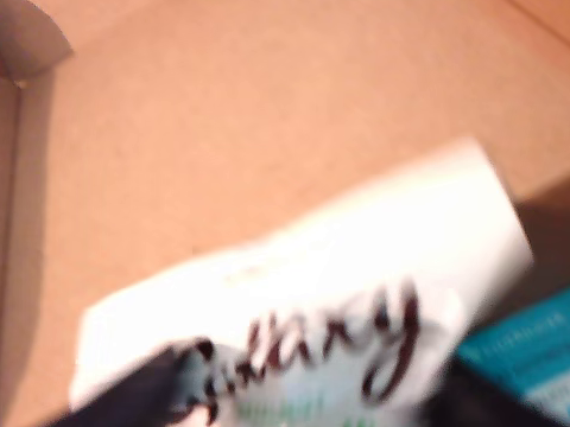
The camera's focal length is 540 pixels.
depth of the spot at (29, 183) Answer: 8.6 inches.
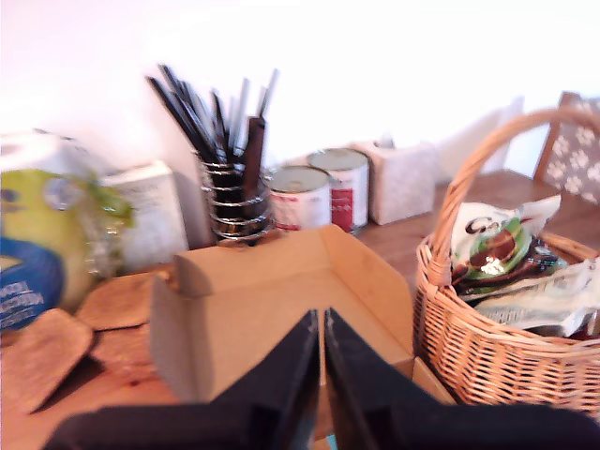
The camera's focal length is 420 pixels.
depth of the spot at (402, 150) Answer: 27.9 inches.
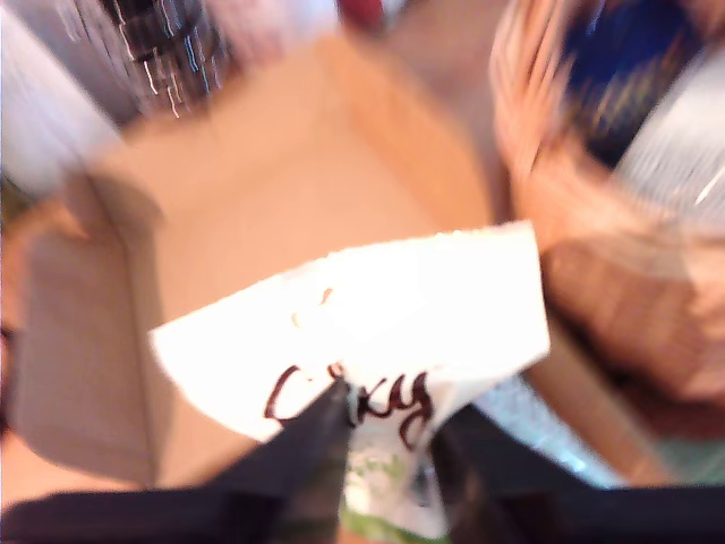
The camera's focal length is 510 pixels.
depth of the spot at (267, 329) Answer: 5.1 inches.
